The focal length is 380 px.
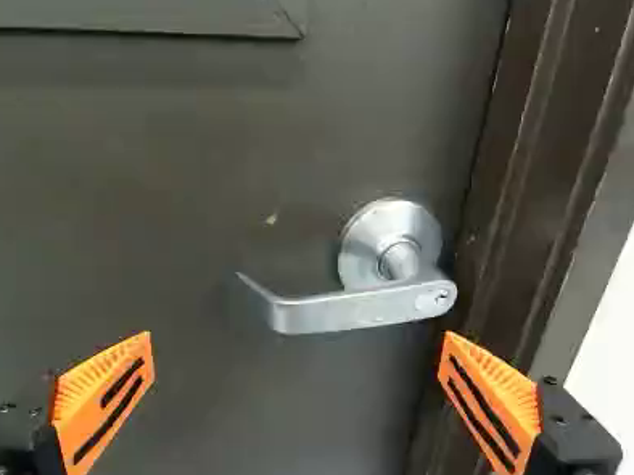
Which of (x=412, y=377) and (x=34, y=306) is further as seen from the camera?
(x=412, y=377)

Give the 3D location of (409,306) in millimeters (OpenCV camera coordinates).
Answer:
(57, 43, 242)

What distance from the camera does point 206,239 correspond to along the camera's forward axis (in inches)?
10.23

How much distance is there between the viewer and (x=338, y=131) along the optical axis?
261 millimetres

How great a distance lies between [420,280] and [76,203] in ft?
0.717

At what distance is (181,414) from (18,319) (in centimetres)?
14.4

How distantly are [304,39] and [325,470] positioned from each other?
1.290 feet

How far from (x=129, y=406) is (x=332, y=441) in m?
0.269

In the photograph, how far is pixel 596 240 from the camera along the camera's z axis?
240 mm

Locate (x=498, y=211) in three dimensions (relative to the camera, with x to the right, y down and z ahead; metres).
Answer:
(0.126, -0.018, 0.280)

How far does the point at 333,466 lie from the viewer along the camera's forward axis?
15.32 inches

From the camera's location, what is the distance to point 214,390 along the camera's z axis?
1.009 ft

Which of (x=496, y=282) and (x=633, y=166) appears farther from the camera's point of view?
(x=496, y=282)

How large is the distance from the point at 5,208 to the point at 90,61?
0.101 m

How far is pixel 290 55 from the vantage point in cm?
23.5

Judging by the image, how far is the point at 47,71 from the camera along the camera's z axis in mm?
200

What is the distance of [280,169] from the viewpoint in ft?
0.849

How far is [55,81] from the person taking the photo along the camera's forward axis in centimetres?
20.3

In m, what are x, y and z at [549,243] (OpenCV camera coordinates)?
(0.145, 0.004, 0.252)

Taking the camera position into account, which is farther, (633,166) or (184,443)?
(184,443)

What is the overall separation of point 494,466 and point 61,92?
0.890ft
